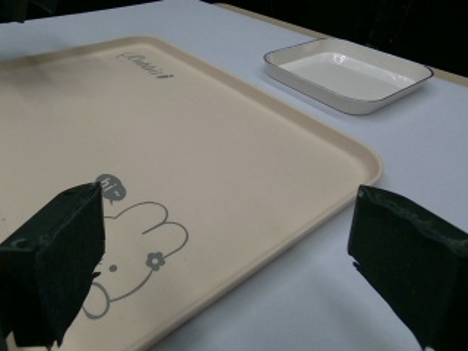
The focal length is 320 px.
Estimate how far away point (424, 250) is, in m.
0.070
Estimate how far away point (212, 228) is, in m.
0.202
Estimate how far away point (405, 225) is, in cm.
7.5
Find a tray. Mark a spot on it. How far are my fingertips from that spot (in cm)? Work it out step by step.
Where the fingertips would meet: pixel (220, 193), depth: about 11.2 cm
Tray: pixel (347, 75), depth: about 38.3 cm
Ahead = object depth - fingertip depth = 38.3 - 11.2 = 27.1 cm
Right of the fingertips: about 17.5 cm
Down from the fingertips: about -12.8 cm
Straight-line distance = sqrt(ahead^2 + right^2 + down^2) = sqrt(27.1^2 + 17.5^2 + (-12.8)^2) = 34.7 cm
